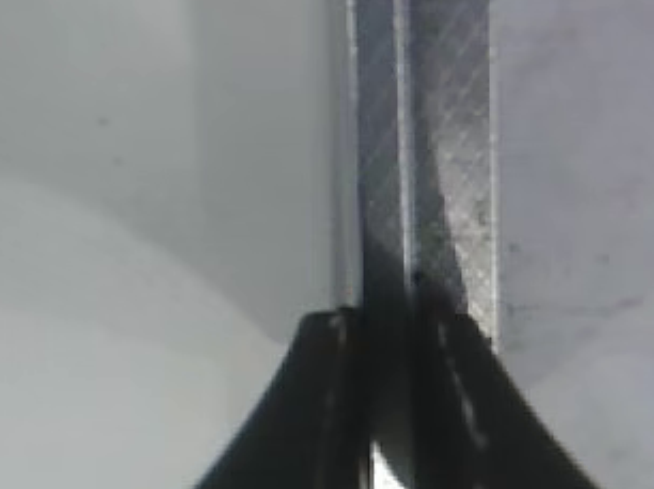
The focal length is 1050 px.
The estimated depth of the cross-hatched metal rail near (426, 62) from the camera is 11.5 centimetres.
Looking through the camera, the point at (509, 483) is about 8.4 centimetres away.
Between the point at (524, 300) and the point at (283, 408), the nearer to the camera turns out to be the point at (283, 408).
